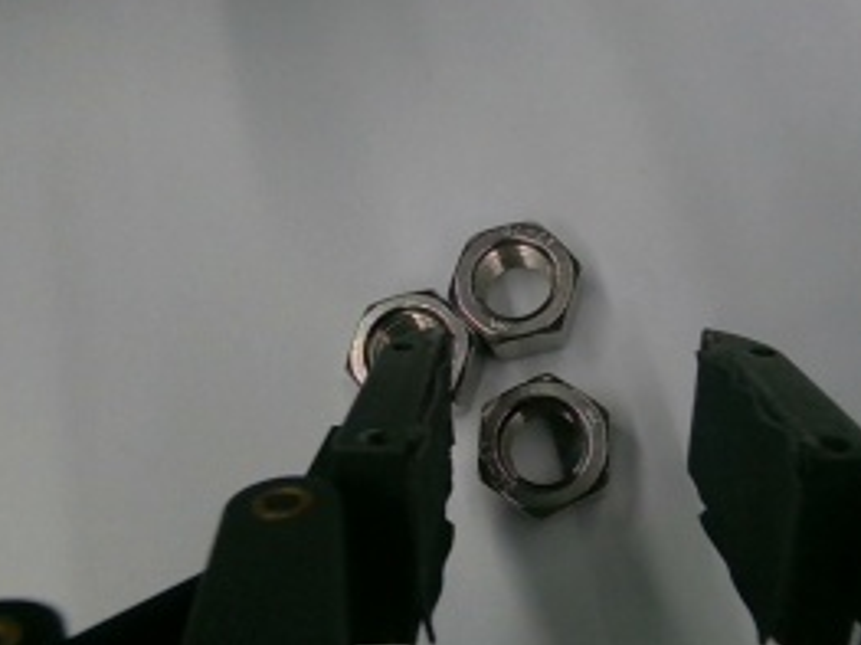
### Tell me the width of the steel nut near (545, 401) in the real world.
About 2.1 centimeters

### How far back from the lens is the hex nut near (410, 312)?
About 12.7 centimeters

